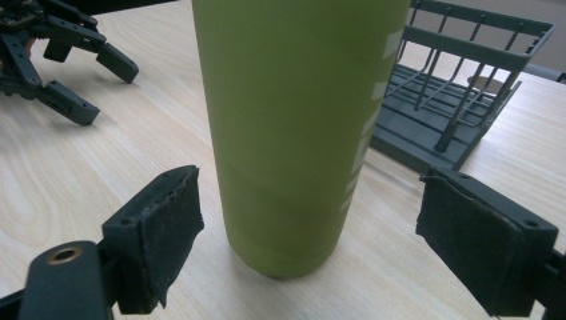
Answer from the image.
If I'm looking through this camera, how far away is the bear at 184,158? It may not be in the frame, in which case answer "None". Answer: None
Find the depth of pixel 224,42. Answer: Estimated at 8 centimeters.
Guess how far the green bottle at 299,126 is from the lens. It may not be in the frame, in which case answer "None". Answer: It's about 9 centimeters away.
